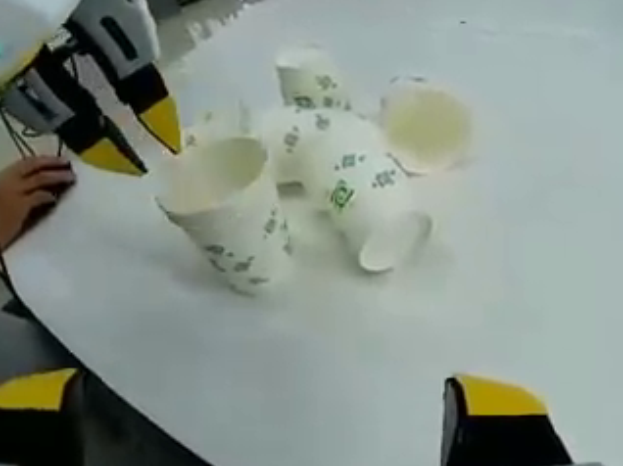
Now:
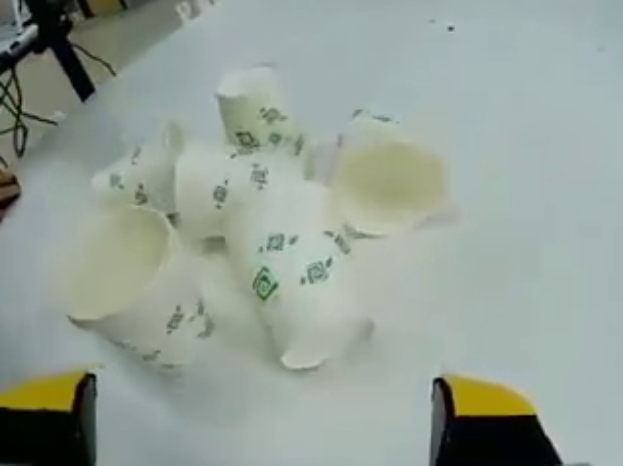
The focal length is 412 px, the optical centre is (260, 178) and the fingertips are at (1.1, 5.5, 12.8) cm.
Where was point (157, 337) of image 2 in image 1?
[253, 242]
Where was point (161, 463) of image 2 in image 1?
[255, 365]
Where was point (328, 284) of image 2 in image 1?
[394, 189]
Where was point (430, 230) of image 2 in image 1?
[465, 167]
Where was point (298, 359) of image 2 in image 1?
[373, 259]
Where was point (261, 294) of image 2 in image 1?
[339, 203]
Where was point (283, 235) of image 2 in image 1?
[353, 155]
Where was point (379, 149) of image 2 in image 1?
[421, 97]
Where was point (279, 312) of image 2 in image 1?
[354, 217]
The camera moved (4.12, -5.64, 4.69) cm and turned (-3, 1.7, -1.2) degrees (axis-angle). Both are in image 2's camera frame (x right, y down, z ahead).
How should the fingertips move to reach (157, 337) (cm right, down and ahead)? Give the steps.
Same point in image 1: (253, 242)
Lens distortion: too large to triangulate
Depth ≈ 19.3 cm
Right of the camera ≈ -5.2 cm
Down from the camera ≈ 8.1 cm
Offset = (right, down, depth) - fingertips = (-5.2, 8.1, 19.3) - (1.1, 5.5, 12.8) = (-6.3, 2.6, 6.5) cm
Is that point where the fingertips would close? no
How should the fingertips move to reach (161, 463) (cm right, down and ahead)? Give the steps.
Same point in image 1: (255, 365)
Lens distortion: too large to triangulate
Depth ≈ 18.7 cm
Right of the camera ≈ -5.6 cm
Down from the camera ≈ 16.1 cm
Offset = (right, down, depth) - fingertips = (-5.6, 16.1, 18.7) - (1.1, 5.5, 12.8) = (-6.7, 10.6, 5.9) cm
Is that point where the fingertips would close? no
